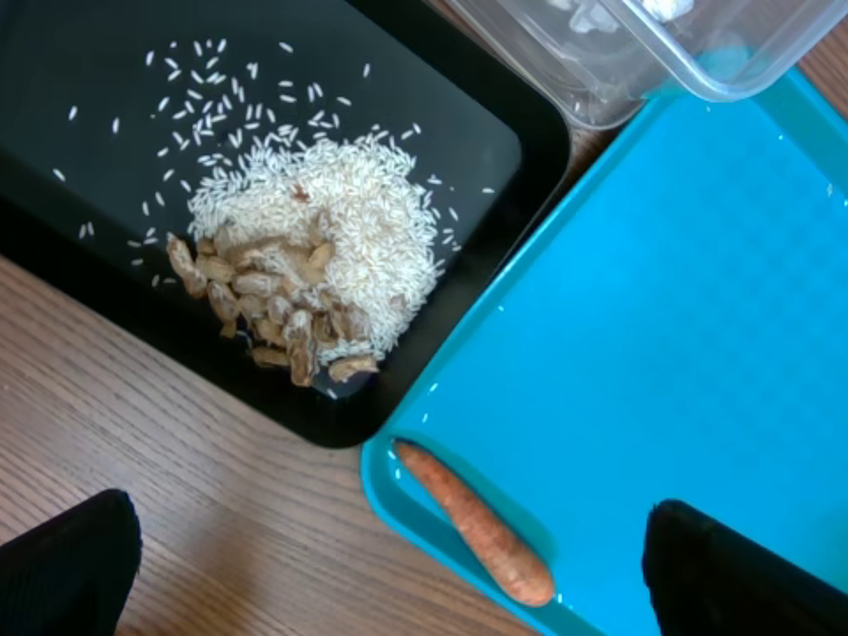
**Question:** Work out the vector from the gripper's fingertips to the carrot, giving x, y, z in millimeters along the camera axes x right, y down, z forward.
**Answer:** (67, 98, 211)

